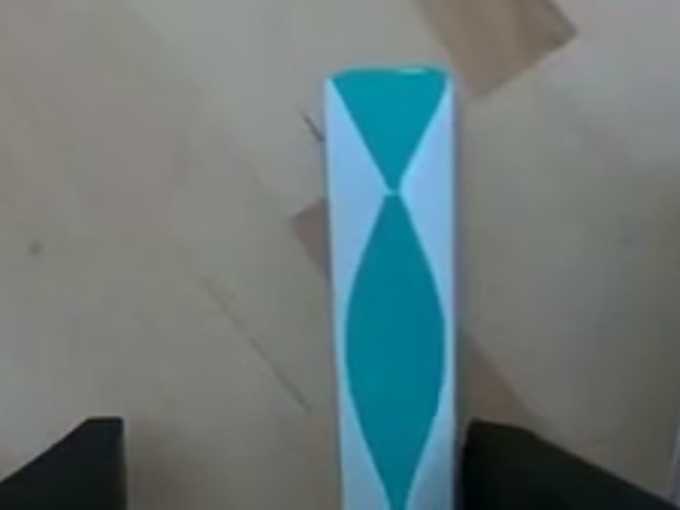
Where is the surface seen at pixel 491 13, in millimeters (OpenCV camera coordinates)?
(16, -26, 108)

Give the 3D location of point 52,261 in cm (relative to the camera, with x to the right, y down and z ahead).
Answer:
(-3.0, 0.1, 9.9)

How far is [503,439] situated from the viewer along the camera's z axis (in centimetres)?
10.0

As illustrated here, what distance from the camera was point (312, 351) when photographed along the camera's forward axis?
3.93 inches

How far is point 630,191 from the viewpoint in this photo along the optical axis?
105mm

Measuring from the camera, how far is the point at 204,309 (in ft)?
0.32

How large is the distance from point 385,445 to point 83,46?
52 millimetres

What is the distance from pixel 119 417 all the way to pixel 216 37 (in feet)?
0.14

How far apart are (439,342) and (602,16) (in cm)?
4.0

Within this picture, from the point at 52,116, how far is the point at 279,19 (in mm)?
26

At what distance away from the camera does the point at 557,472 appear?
0.09 m

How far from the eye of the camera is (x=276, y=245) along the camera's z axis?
0.10 m

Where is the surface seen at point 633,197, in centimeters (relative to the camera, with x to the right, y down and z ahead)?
(2.9, -0.6, 10.5)

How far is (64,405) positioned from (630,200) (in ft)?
0.20

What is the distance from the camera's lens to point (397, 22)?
0.351ft

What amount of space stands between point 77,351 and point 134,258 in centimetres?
1.1

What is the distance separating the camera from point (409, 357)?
97 mm

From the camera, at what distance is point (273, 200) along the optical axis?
10.2cm
